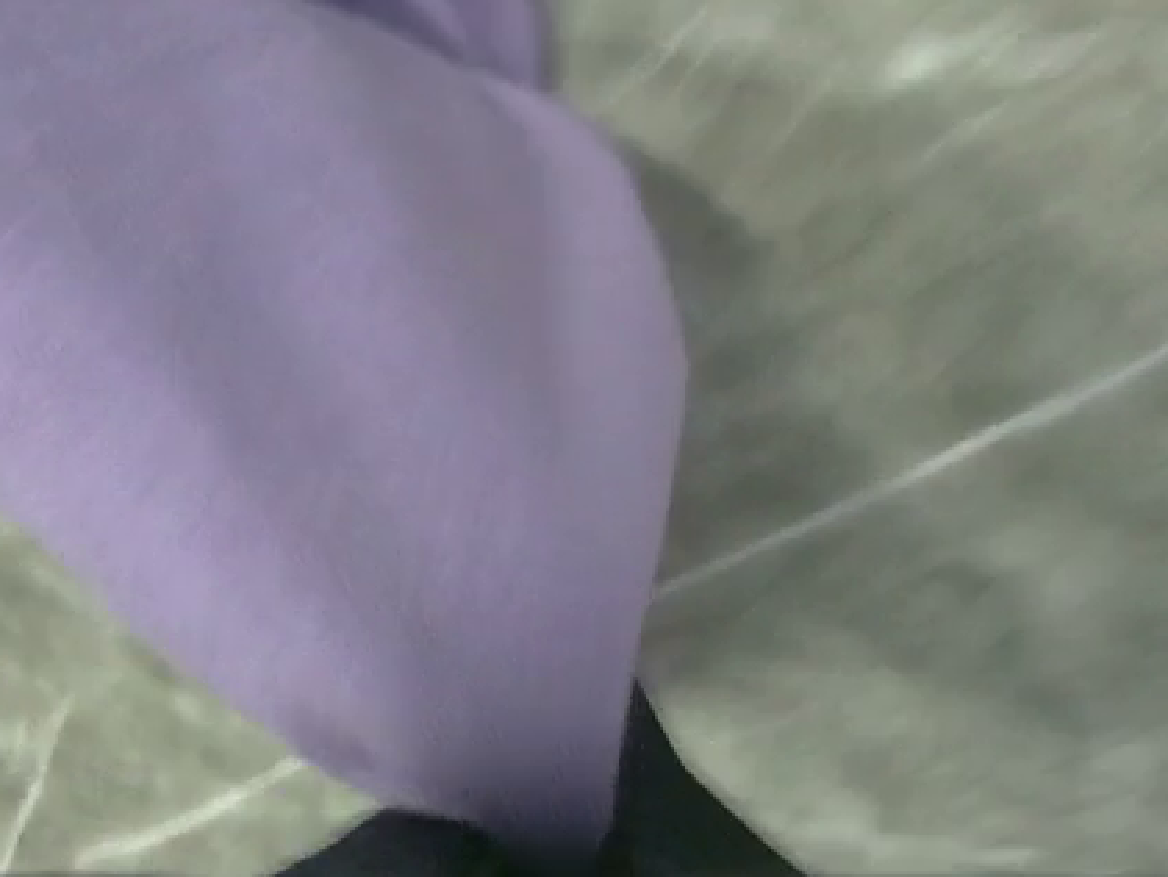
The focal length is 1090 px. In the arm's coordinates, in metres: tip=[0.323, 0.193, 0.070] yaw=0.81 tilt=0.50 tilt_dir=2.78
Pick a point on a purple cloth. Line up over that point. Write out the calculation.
Purple cloth: at (217, 245)
Going straight down, the gripper lands at: (660, 529)
Gap right in the picture ≈ -0.050 m
Gap up in the picture ≈ 0.057 m
Picture right, in the arm's axes = (cos(yaw), sin(yaw)) = (cos(0.81), sin(0.81)) = (0.689, 0.724)
Picture up, in the arm's axes = (-sin(yaw), cos(yaw)) = (-0.724, 0.689)
Move = gap right × picture right + gap up × picture up = -0.050 × (0.689, 0.724) + 0.057 × (-0.724, 0.689) = (-0.076, 0.003) m
Goal = tip + move = (0.323, 0.193) + (-0.076, 0.003) = (0.247, 0.196) m
Distance to move = √((-0.076)² + 0.003²) = 0.076 m
Lined up before moving (within 0.02 m)? 0.076 ≥ 0.02, so no
